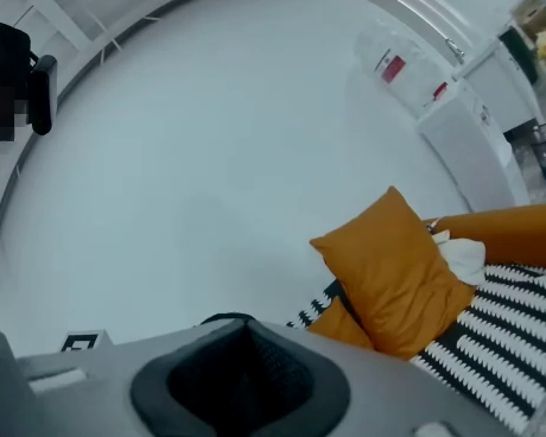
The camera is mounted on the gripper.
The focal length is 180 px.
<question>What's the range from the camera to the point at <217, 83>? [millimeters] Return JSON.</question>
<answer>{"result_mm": 792}</answer>
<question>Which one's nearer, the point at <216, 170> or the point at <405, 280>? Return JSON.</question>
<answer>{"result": "point at <405, 280>"}</answer>
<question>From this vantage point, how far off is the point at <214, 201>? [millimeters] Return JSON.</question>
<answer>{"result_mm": 724}</answer>
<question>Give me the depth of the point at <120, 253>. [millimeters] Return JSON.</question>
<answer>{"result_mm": 661}</answer>
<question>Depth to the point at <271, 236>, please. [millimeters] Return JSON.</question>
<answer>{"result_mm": 726}</answer>
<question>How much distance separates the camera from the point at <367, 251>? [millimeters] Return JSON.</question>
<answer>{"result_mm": 590}</answer>
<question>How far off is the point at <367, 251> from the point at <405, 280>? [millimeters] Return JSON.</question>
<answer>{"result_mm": 161}</answer>
